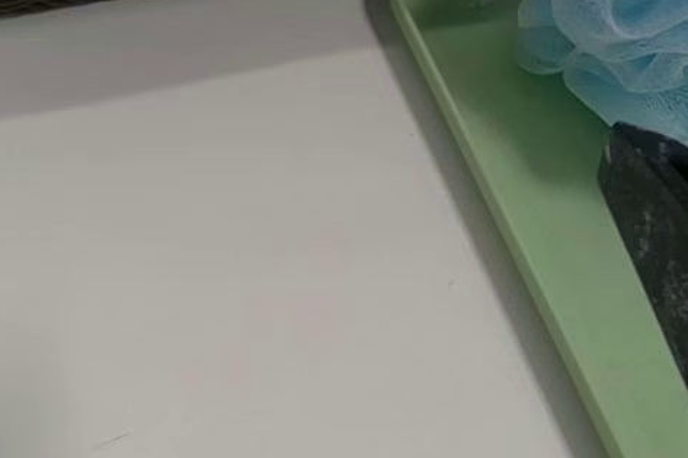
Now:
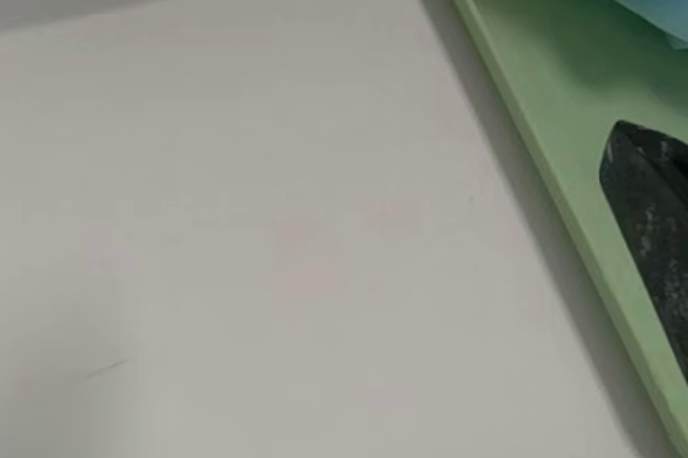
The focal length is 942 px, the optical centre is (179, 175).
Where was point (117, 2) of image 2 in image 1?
[118, 90]
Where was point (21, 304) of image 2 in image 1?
[27, 378]
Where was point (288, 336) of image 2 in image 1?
[280, 411]
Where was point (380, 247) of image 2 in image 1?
[365, 327]
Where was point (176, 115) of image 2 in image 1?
[174, 199]
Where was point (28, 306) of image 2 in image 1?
[34, 380]
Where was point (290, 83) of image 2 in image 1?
[280, 170]
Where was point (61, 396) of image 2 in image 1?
out of view
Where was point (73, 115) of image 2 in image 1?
[77, 197]
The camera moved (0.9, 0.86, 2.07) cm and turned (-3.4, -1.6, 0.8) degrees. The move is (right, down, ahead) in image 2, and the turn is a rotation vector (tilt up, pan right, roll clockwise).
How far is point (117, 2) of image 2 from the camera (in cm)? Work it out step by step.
Match in image 1: (118, 90)
Lens distortion: small
Without the rotation = (118, 90) rotated by (3.4, 1.6, -0.8) degrees = (142, 34)
Disparity in y = 34 - 2 = 32 px
Pixels from centre = 34 - 175 = -141 px
Depth = (focal length * move down - pixels from centre * move ahead) / disparity = (942 * 0.86 - (-141) * 2.07) / 32 = (810.12 - (-291.87)) / 32 = 1101.99 / 32 = 34.4 cm
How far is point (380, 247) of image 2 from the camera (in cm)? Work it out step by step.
Match in image 1: (365, 327)
Lens distortion: small
Without the rotation = (365, 327) rotated by (3.4, 1.6, -0.8) degrees = (393, 268)
Disparity in y = 268 - 247 = 21 px
Pixels from centre = 268 - 175 = 93 px
Depth = (focal length * move down - pixels from centre * move ahead) / disparity = (942 * 0.86 - 93 * 2.07) / 21 = (810.12 - 192.51) / 21 = 617.61 / 21 = 29.4 cm
